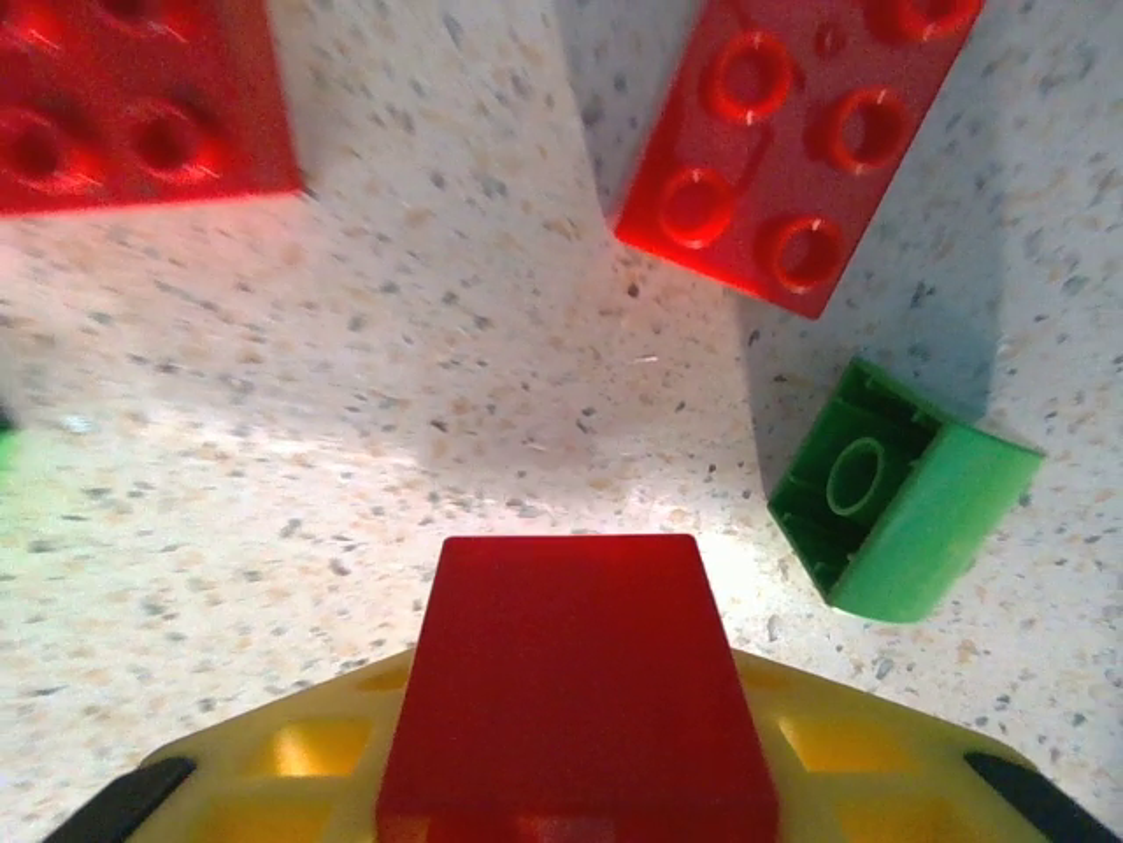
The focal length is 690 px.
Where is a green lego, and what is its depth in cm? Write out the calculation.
Position in the image: (895, 490)
Opposite edges: (831, 605), (946, 412)
Size in the image = √((946 − 831)² + (605 − 412)²) = 225 px
Physical size ≈ 3.1 cm
Distance = focal length × physical size / size in the image = 690 × 3.1 / 225 = 9.5 cm
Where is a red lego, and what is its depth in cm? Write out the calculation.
Position in the image: (797, 106)
Opposite edges: (679, 69), (899, 161)
Size in the image = √((899 − 679)² + (161 − 69)²) = 238 px
Physical size ≈ 3.0 cm
Distance = focal length × physical size / size in the image = 690 × 3.0 / 238 = 8.7 cm
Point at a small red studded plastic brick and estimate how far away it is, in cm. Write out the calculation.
Position in the image: (574, 710)
Opposite edges: (407, 689), (739, 689)
Size in the image = 739 − 407 = 332 px
Physical size ≈ 3.3 cm
Distance = focal length × physical size / size in the image = 690 × 3.3 / 332 = 6.9 cm
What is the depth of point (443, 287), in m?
0.112
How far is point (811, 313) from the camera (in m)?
0.096
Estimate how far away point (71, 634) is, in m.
0.136
